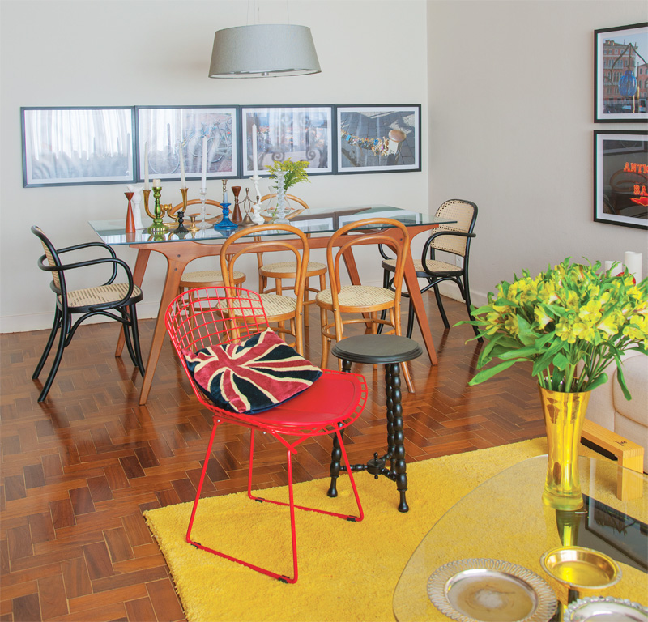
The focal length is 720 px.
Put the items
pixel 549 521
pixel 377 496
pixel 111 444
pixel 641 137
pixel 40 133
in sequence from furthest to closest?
pixel 40 133
pixel 641 137
pixel 111 444
pixel 377 496
pixel 549 521

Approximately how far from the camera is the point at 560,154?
4.63 meters

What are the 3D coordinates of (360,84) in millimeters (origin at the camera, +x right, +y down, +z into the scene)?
(310, -1905, 6051)

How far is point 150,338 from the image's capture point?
516 centimetres

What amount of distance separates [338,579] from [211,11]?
4636mm

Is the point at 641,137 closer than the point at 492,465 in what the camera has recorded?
No

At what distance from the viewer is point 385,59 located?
20.0ft

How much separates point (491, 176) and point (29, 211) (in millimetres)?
3436

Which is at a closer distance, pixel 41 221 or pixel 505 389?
pixel 505 389

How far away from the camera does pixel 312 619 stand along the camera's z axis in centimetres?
205

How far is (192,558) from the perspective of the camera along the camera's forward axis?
2367 mm

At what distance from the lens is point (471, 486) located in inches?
110

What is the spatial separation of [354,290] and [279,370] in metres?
1.46

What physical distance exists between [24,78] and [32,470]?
3.23 m

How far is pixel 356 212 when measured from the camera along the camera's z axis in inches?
183

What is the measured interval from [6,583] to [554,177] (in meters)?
3.92

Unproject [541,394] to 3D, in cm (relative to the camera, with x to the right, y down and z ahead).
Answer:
(52, 20, 172)

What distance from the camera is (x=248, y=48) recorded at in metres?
3.96

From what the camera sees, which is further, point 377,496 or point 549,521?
point 377,496

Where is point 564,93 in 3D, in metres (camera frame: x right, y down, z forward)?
(1.52, -1.38, 4.55)

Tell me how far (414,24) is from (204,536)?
16.4ft

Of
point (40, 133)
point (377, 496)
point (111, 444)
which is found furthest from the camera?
point (40, 133)

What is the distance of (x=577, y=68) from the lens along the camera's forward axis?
4.41 m
